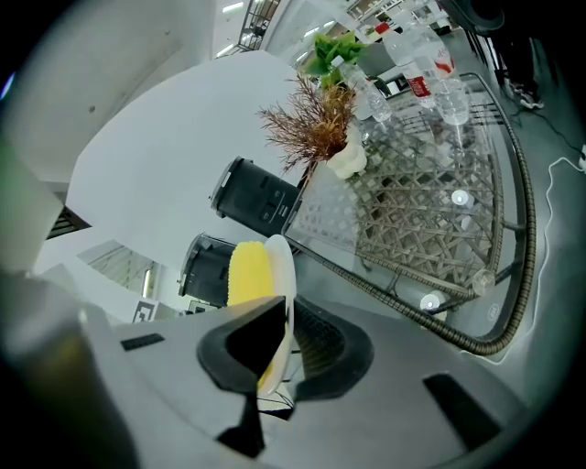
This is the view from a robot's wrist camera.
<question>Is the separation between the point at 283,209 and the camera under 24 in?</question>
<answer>no</answer>
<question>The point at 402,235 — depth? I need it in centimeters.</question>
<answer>Around 20.2 cm.</answer>
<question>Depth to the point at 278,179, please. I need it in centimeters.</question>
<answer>The point at 278,179 sits about 127.5 cm away.</answer>
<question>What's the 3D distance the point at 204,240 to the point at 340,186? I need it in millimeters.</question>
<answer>Roughly 1270 mm.</answer>
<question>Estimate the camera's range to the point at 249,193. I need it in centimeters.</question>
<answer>Its depth is about 117.3 cm.</answer>
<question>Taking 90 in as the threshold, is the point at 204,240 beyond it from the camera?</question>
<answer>no</answer>
